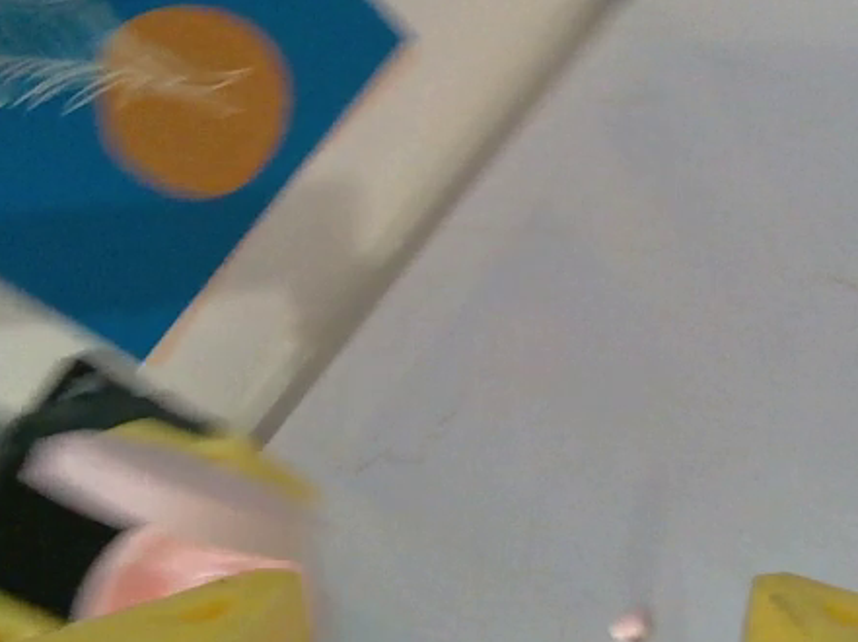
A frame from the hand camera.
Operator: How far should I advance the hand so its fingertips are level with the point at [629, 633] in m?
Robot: ~0.23m
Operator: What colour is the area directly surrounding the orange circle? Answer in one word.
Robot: Blue
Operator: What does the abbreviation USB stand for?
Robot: Universal Serial Bus
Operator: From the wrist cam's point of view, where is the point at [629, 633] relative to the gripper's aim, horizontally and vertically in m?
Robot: Right: 0.06m, then down: 0.26m
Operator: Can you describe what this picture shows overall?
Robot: A pale grey surface fills most of the view, with a flat blue panel with an orange circle and a cream border at the upper left. Yellow gripper fingers show at the bottom corners, and near the left one are blurry pink, pale and black shapes. A small pinkish thing sits near the bottom edge, and a wispy white feather-like shape crosses the blue area.
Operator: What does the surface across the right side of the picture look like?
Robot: It is a plain, pale grey surface with a few faint marks.
